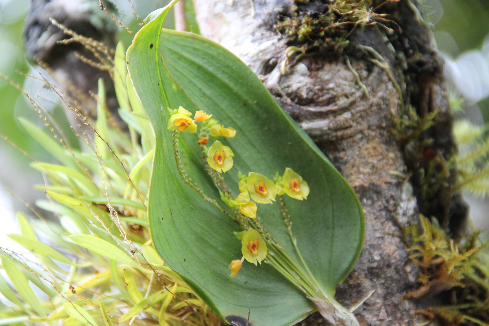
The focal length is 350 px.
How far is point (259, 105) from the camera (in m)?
0.10
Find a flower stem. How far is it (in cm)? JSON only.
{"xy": [294, 239], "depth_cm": 9.6}
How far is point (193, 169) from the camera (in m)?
0.09
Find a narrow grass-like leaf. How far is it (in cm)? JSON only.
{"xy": [103, 125], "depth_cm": 12.8}
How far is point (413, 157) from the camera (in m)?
0.12
